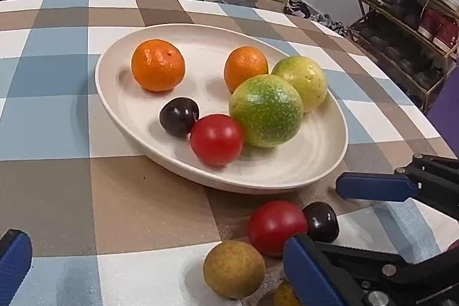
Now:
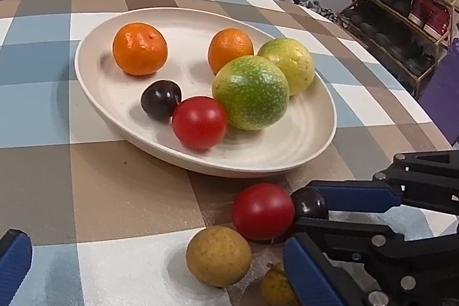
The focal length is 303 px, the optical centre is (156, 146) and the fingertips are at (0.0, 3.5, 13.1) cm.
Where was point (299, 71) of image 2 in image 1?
[312, 89]
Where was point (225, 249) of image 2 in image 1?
[241, 263]
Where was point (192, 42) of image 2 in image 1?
[208, 59]
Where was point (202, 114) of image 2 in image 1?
[219, 132]
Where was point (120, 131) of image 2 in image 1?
[139, 147]
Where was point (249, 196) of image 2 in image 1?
[264, 212]
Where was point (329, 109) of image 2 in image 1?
[341, 126]
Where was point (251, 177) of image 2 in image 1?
[266, 193]
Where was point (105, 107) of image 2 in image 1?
[125, 122]
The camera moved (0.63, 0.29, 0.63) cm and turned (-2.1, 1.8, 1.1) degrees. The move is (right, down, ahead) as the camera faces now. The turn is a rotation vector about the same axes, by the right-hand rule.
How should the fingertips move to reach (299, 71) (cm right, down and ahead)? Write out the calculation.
Same point in image 1: (312, 89)
Lens distortion: too large to triangulate
Estimated depth ≈ 24.4 cm
Right of the camera ≈ 12.8 cm
Down from the camera ≈ -6.6 cm
From the fingertips = (right, down, depth) − fingertips = (12.8, -6.6, 24.4) − (0.0, 3.5, 13.1) = (12.8, -10.1, 11.3) cm
Between the fingers? no
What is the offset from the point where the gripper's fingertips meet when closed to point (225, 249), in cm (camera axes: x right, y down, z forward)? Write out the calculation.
Same point in image 1: (241, 263)
Lens distortion: too large to triangulate
Estimated depth ≈ 14.0 cm
Right of the camera ≈ 3.4 cm
Down from the camera ≈ 5.1 cm
From the fingertips = (right, down, depth) − fingertips = (3.4, 5.1, 14.0) − (0.0, 3.5, 13.1) = (3.4, 1.6, 0.9) cm
Between the fingers? maybe
